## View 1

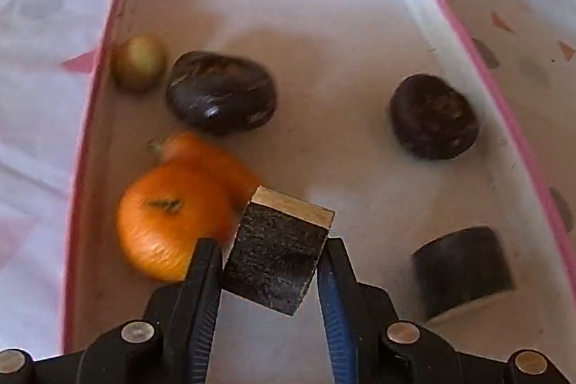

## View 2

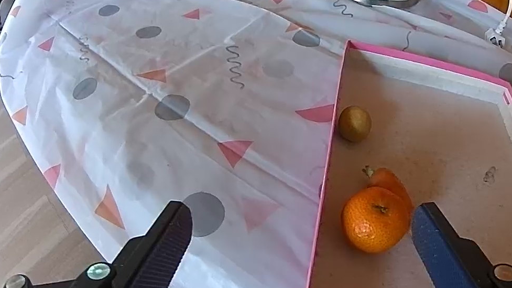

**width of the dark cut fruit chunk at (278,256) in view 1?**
2.1 centimetres

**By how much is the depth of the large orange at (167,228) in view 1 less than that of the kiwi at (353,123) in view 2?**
11.0 centimetres

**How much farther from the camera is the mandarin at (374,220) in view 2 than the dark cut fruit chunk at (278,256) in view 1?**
6.0 centimetres

